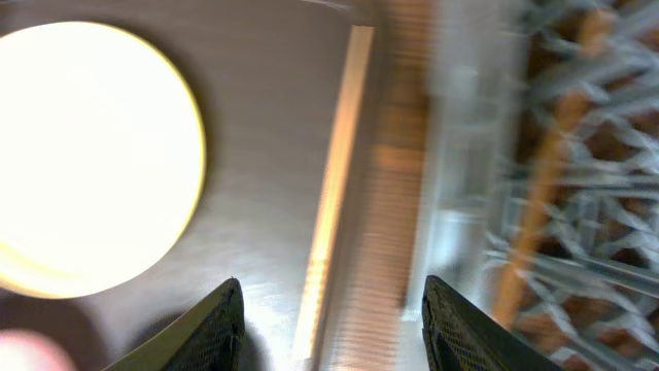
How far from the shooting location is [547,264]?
22.3 centimetres

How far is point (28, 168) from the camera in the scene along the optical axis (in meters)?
0.243

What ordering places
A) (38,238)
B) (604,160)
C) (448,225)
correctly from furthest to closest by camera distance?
(38,238) > (604,160) > (448,225)

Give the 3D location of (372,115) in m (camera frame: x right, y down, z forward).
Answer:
(0.032, -0.048, 0.236)

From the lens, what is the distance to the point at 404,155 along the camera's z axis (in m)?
0.237

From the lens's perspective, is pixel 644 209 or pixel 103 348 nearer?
pixel 644 209

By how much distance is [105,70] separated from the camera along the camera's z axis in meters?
0.237

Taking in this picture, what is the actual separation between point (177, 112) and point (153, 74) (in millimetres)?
31

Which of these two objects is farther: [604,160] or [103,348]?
[103,348]

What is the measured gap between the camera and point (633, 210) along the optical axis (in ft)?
0.724

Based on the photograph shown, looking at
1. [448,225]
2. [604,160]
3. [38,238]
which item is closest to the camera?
[448,225]

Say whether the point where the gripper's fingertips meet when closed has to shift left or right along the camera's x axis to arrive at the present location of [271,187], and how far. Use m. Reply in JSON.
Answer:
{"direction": "left", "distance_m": 0.039}

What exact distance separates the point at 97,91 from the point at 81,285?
5.45 inches

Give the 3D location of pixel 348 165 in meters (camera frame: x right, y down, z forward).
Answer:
(0.016, -0.013, 0.236)

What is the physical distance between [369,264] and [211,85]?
17.1 cm

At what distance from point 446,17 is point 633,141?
14.9 centimetres

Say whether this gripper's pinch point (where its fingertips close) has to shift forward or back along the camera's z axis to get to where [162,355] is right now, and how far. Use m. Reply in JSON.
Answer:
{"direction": "back", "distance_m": 0.036}

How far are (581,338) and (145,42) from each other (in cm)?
36.4

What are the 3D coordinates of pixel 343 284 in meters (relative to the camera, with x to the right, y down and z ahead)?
(0.012, 0.072, 0.238)

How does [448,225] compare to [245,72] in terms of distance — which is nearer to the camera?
[448,225]

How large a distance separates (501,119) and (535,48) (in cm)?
5.3

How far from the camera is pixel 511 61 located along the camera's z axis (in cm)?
22.4

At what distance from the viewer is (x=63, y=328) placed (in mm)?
245

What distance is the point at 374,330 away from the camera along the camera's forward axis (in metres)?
0.239

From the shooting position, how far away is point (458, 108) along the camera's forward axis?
0.183m

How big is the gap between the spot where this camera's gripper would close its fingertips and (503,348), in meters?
0.049

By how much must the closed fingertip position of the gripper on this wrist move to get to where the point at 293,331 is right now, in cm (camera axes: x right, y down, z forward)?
(-2.3, 7.1, 14.5)
